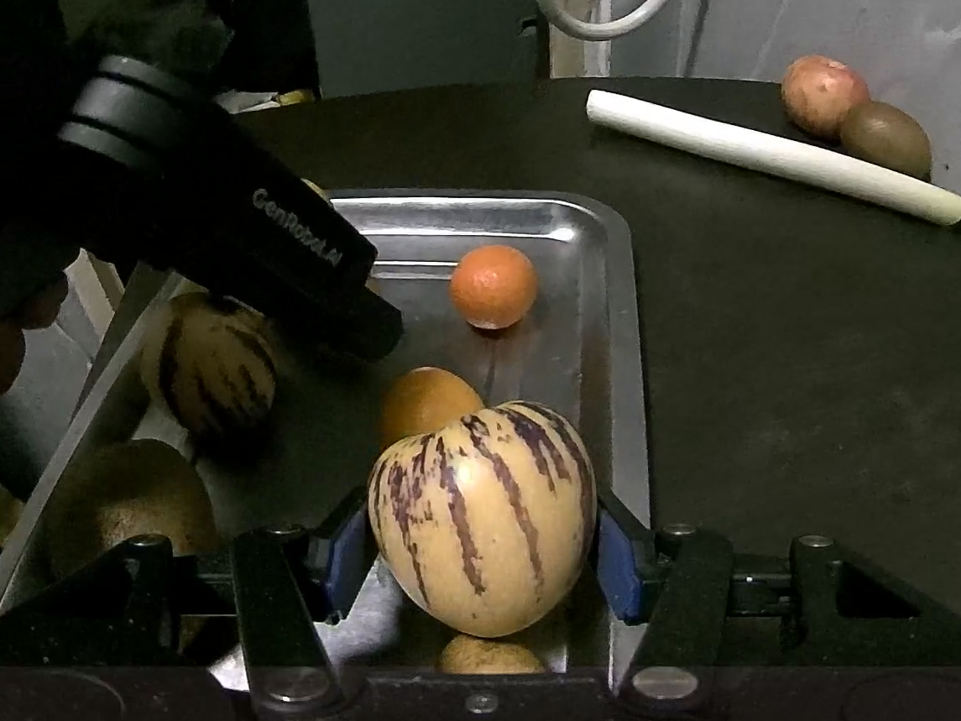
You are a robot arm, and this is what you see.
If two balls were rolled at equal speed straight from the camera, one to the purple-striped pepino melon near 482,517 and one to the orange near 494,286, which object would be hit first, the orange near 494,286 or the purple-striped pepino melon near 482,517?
the purple-striped pepino melon
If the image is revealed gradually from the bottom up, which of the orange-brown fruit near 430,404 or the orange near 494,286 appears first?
the orange-brown fruit
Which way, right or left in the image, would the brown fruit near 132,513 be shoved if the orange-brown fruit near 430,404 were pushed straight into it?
left
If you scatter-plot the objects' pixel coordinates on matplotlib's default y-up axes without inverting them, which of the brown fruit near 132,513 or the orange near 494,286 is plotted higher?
the brown fruit
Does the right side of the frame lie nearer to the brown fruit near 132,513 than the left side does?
no
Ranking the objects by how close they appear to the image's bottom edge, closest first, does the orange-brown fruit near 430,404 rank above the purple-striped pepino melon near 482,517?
no
